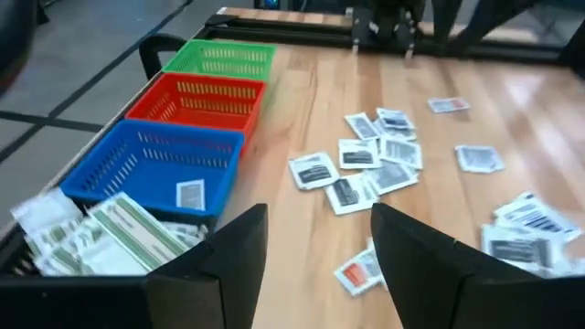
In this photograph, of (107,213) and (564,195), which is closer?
(107,213)

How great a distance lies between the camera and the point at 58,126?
1725 millimetres

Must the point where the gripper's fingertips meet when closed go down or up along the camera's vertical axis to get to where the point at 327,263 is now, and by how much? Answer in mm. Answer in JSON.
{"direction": "down", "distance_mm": 74}

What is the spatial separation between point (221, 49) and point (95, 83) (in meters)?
2.040

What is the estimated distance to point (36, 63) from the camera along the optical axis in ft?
7.331

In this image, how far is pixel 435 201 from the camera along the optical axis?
34.0 centimetres

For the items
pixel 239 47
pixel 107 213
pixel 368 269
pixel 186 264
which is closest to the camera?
pixel 186 264

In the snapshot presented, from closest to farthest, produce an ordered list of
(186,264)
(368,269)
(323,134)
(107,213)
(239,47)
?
(186,264) → (107,213) → (368,269) → (323,134) → (239,47)

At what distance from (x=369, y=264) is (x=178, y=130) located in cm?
25.2

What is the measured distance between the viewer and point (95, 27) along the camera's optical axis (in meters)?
2.688

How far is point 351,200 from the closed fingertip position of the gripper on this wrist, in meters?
0.235

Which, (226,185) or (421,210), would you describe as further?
(421,210)

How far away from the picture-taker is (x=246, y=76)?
51.6 cm

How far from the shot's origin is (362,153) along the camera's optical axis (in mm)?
389

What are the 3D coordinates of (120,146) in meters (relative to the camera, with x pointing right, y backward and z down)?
(-0.202, -0.342, -0.024)

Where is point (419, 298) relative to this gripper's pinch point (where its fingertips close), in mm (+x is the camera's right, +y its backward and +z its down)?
(21, 36, 14)

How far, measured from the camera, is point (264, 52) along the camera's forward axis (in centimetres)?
49.2

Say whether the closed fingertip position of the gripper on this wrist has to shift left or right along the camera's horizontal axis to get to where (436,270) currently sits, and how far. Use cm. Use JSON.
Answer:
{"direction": "right", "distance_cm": 2.2}

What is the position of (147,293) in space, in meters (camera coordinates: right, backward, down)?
(-0.017, -0.035, 0.015)

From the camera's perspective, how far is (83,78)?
2.099 m

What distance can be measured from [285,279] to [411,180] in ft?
0.633

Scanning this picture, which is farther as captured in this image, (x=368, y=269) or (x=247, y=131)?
(x=247, y=131)

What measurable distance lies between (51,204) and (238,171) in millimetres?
184

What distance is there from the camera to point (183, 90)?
0.434 meters

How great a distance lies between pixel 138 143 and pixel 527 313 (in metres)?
0.390

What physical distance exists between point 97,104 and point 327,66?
6.187 feet

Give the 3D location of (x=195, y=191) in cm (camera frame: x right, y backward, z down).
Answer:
(-11.4, -34.0, 2.8)
